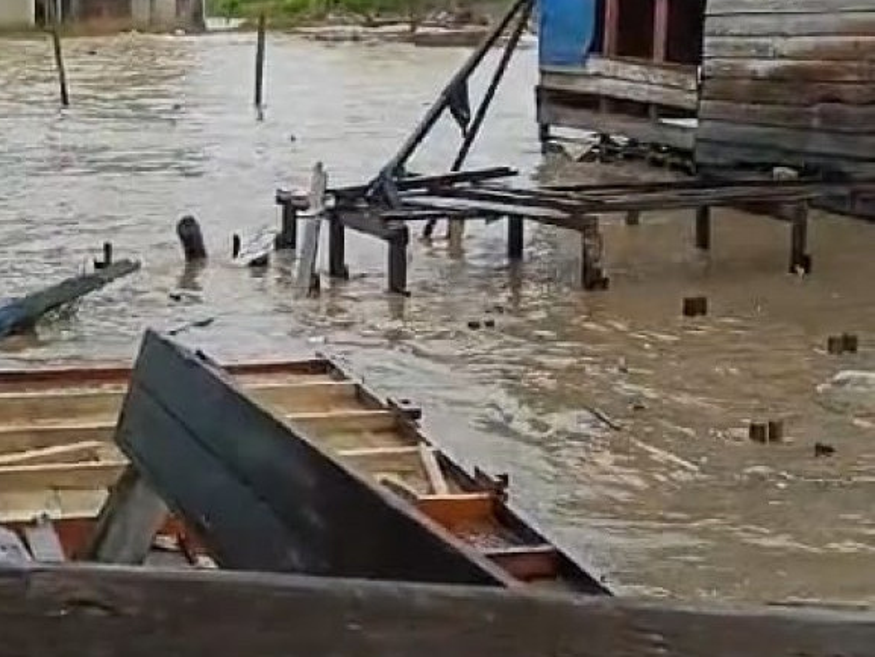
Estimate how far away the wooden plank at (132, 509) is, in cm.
419.5
